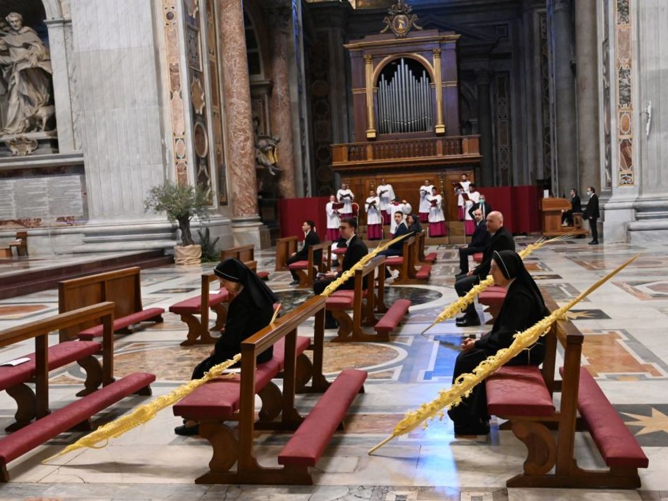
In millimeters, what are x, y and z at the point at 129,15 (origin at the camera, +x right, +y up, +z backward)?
(-4584, 5261, -16136)

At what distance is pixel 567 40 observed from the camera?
24611 millimetres

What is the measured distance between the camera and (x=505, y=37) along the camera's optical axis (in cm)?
3204

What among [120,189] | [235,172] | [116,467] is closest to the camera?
[116,467]

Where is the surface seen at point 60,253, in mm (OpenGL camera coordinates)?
(-6562, -73, -17293)

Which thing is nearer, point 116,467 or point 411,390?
point 116,467

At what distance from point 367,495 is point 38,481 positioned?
176 cm

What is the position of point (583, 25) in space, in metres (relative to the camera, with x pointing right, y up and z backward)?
(7.20, 6.50, -20.58)

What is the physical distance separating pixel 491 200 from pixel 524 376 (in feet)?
65.2

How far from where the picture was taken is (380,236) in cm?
2151

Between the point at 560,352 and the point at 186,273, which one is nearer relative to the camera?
the point at 560,352

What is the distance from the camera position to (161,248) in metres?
16.1

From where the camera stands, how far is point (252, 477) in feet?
11.7

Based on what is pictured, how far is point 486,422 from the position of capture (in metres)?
4.10

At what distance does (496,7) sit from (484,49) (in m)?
1.84

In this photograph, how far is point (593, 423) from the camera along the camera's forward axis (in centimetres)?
359

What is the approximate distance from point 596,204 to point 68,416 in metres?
14.4

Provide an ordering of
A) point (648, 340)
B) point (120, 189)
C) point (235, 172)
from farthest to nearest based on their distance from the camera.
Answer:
point (235, 172) → point (120, 189) → point (648, 340)

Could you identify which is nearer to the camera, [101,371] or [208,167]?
[101,371]

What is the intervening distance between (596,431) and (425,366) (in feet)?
7.74

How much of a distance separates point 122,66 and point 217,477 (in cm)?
1430

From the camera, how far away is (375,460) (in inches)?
150

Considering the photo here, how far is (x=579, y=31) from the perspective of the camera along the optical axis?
67.9ft
